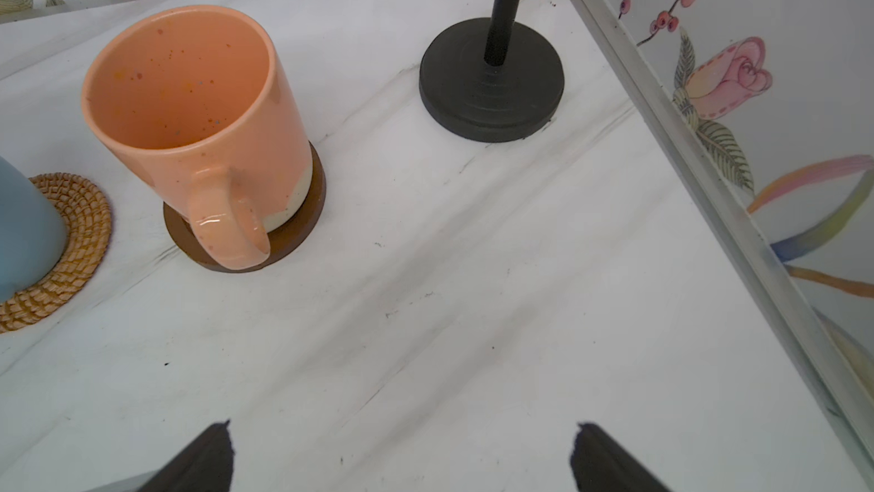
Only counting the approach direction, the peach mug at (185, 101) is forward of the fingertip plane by 17.0 cm.
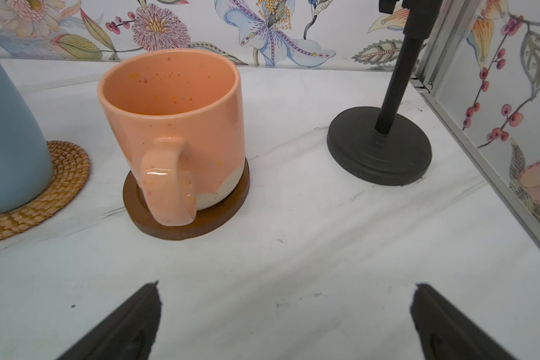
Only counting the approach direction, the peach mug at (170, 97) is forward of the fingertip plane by 15.2 cm.
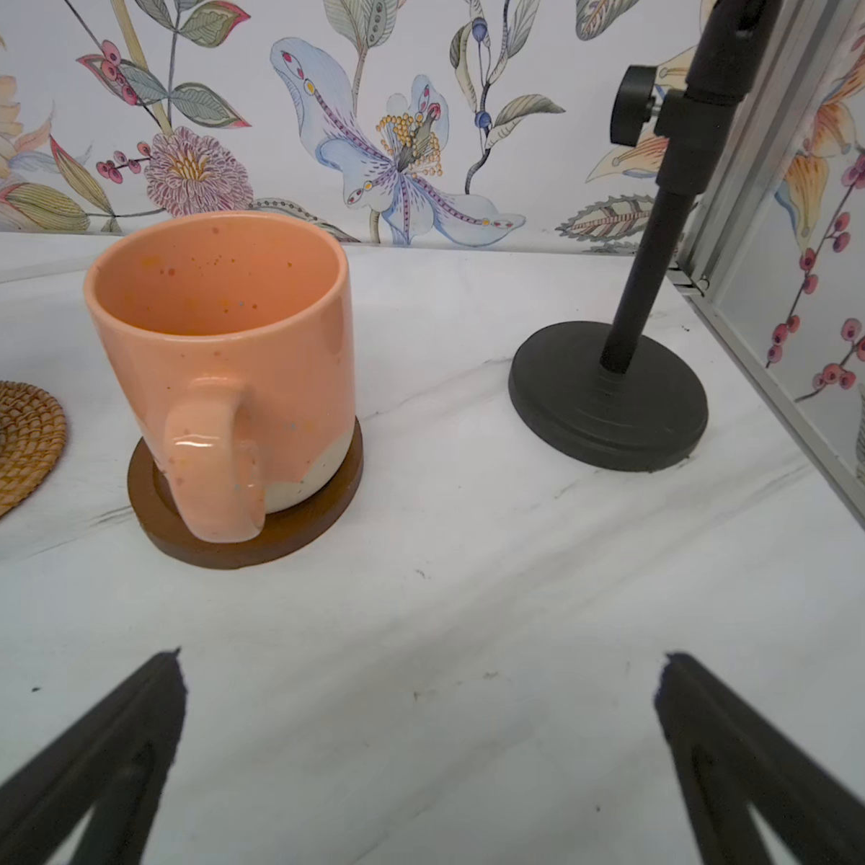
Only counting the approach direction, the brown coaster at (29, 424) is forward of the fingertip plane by 15.3 cm.
